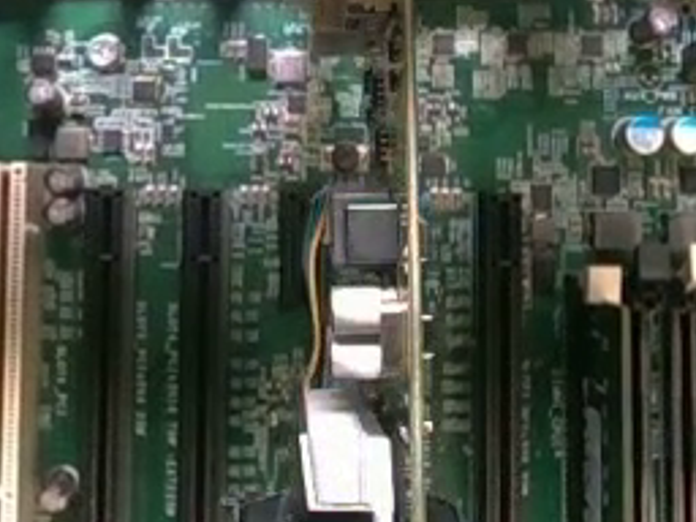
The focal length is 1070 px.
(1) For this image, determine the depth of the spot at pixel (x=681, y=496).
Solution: 23.2 centimetres
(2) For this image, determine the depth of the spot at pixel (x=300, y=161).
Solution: 23.1 centimetres
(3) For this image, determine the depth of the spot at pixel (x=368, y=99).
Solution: 23.0 centimetres
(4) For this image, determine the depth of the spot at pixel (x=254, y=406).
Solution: 23.3 centimetres
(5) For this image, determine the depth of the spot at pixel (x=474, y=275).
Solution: 23.2 centimetres
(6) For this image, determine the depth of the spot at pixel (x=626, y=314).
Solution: 21.7 centimetres
